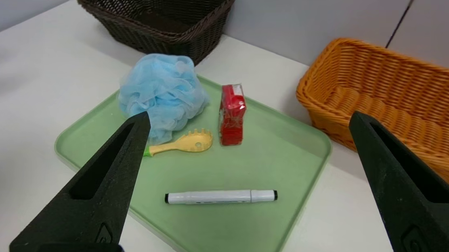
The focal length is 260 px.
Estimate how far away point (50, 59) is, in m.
0.575
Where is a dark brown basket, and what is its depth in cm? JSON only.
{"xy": [162, 17], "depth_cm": 64.7}
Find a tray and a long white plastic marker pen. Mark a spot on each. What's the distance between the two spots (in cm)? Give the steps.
Tray: at (228, 236), depth ≈ 33.3 cm
Long white plastic marker pen: at (237, 196), depth ≈ 35.2 cm
Offset across the image ≈ 4.8 cm
Depth offset = 35.2 - 33.3 = 1.9 cm
Distance = sqrt(offset across the image^2 + depth offset^2) = sqrt(4.8^2 + 1.9^2) = 5.2 cm
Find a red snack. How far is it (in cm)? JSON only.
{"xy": [232, 111], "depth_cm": 35.5}
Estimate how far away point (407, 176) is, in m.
0.080
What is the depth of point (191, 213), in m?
0.353
